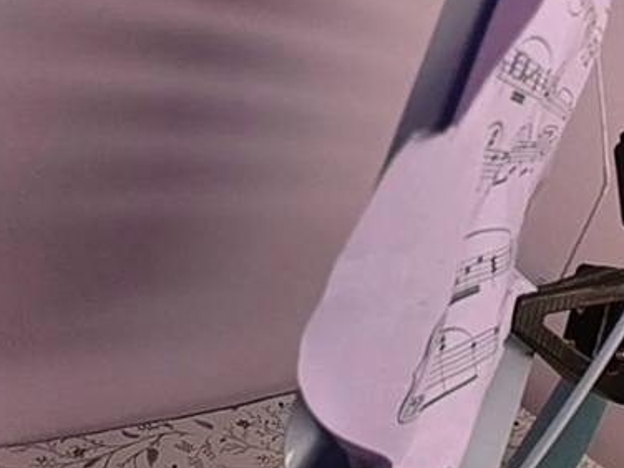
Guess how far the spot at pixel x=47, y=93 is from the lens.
Approx. 481 millimetres
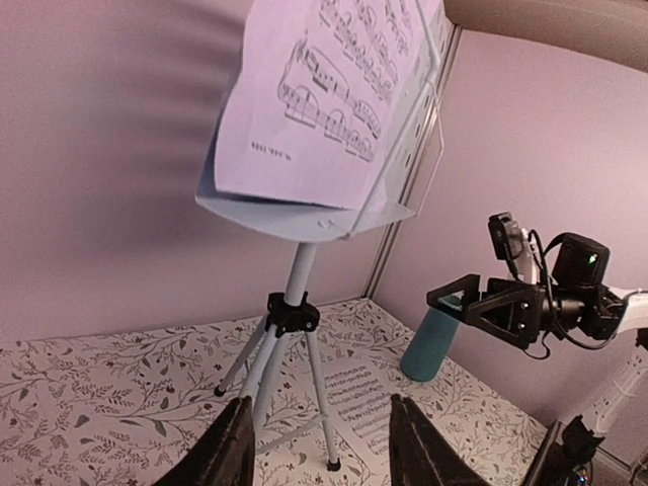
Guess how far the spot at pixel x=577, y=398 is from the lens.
Approx. 661 millimetres
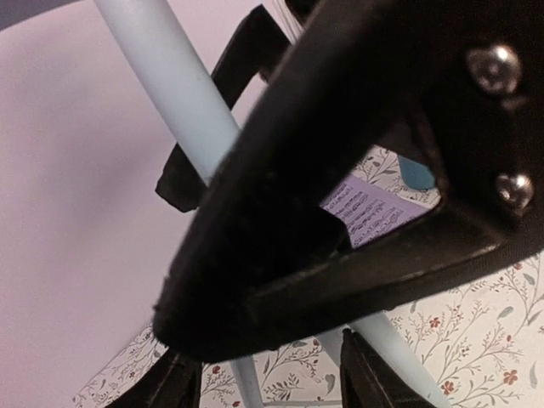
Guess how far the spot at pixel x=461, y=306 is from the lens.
Approx. 295 millimetres
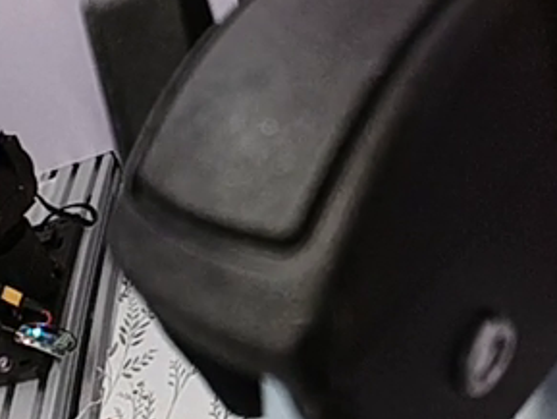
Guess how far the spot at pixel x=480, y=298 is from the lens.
Approx. 37 millimetres
